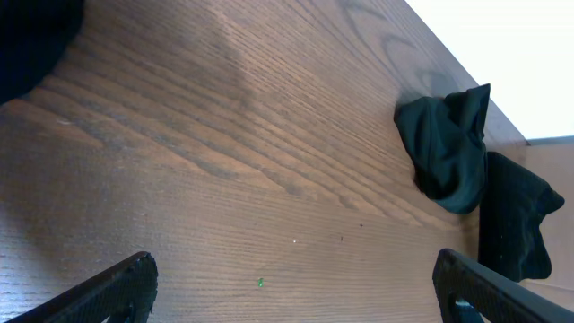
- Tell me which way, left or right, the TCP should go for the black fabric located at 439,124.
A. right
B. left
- A. right
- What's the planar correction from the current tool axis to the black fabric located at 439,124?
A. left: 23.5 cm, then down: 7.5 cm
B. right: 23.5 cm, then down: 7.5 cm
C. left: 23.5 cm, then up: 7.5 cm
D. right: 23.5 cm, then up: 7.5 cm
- B. right: 23.5 cm, then down: 7.5 cm
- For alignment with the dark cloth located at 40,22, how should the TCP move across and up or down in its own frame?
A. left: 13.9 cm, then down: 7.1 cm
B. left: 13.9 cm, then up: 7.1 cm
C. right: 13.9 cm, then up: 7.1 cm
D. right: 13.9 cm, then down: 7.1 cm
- B. left: 13.9 cm, then up: 7.1 cm
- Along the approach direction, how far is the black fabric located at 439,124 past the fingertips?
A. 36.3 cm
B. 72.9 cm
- A. 36.3 cm
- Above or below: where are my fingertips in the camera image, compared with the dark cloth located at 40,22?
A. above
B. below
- B. below
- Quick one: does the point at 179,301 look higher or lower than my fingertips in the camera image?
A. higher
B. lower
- B. lower
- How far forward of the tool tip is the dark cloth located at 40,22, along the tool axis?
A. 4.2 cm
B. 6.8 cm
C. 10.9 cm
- C. 10.9 cm
